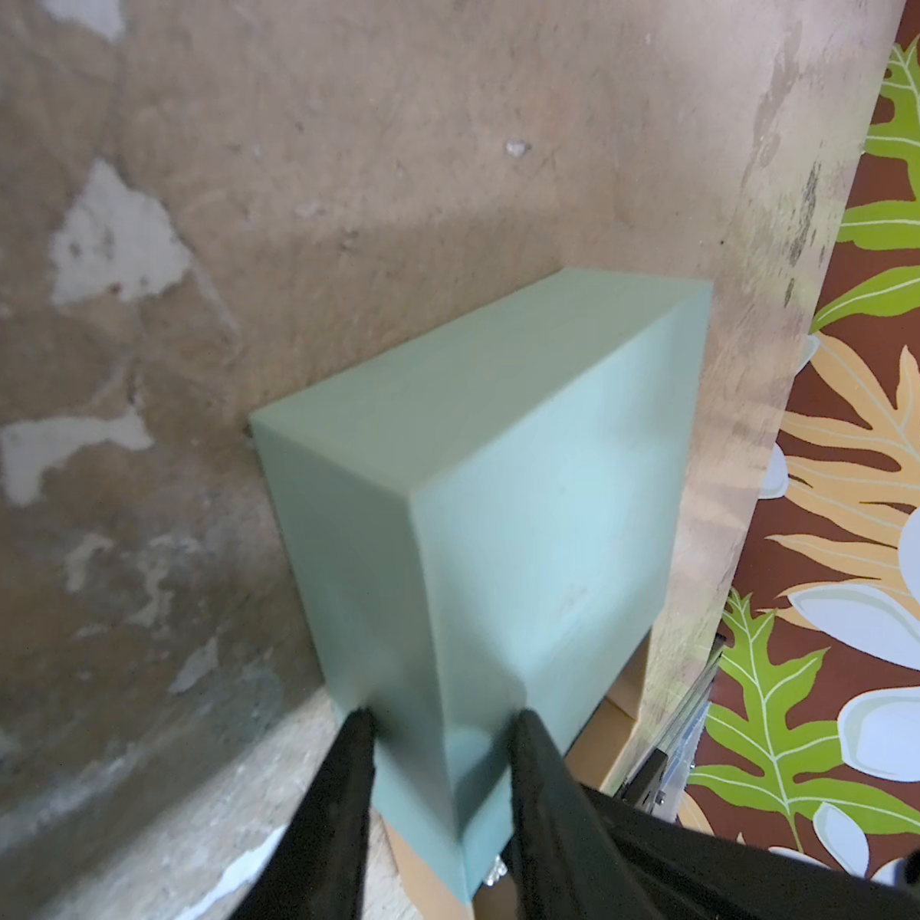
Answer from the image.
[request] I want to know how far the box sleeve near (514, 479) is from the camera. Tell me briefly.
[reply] Depth: 7.1 cm.
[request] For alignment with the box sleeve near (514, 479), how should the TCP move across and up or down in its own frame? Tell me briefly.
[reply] Just 0.9 cm right and 5.3 cm up.
